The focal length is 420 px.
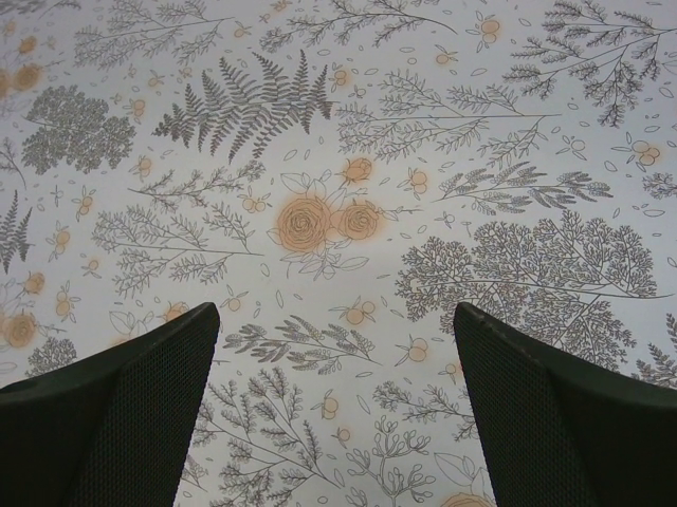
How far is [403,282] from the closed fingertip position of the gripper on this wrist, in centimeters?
13.7

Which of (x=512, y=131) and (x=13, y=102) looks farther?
(x=13, y=102)

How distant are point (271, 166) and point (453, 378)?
0.660ft

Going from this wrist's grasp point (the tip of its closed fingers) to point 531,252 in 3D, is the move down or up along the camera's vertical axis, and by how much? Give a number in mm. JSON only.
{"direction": "up", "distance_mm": 23}

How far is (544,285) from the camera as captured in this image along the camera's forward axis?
0.850ft

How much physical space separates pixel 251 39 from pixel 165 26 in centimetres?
9.1

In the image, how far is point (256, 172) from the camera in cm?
32.2

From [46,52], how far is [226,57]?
0.201 meters

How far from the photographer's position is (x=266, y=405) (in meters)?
0.280

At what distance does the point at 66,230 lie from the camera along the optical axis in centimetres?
35.0

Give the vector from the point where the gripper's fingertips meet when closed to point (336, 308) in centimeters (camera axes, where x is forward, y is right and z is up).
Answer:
(13.5, 0.0, -1.6)

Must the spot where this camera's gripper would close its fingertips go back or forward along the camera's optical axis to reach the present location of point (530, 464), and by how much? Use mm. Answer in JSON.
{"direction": "back", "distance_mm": 60}

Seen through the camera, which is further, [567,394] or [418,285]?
[418,285]

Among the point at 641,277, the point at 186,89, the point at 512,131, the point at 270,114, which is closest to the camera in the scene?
the point at 641,277

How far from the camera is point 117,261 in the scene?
1.088 feet

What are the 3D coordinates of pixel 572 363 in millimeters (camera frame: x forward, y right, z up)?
(90, 51, -23)

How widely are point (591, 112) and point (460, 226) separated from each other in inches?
4.61

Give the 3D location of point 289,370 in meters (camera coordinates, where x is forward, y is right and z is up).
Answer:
(0.282, -0.034, -0.076)

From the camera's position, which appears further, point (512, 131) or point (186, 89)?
point (186, 89)

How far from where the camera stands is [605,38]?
11.26 inches

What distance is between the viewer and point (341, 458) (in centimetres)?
26.3

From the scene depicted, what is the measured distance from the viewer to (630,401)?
0.062 meters

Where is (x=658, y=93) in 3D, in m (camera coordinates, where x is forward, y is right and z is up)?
(0.270, 0.210, 0.108)

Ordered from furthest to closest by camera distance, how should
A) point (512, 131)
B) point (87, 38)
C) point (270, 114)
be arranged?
point (87, 38) > point (270, 114) > point (512, 131)

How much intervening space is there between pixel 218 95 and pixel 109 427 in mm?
322

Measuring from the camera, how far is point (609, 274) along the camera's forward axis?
0.252 meters

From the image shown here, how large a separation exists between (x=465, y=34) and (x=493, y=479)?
30.8cm
